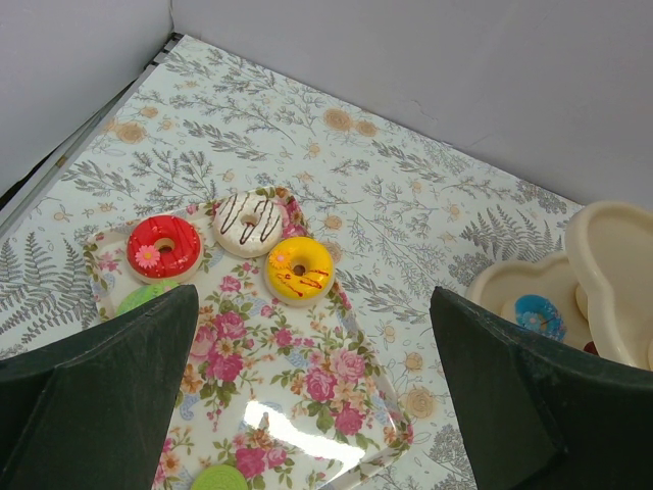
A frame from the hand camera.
In this image, the depth of the tray at pixel (287, 400) is roughly 13.9 inches.
In this image, the depth of the white donut at pixel (248, 224) is roughly 15.9 inches.
In this image, the depth of the red donut at pixel (164, 245) is roughly 14.6 inches.
In this image, the depth of the yellow donut at pixel (300, 273) is roughly 15.6 inches.
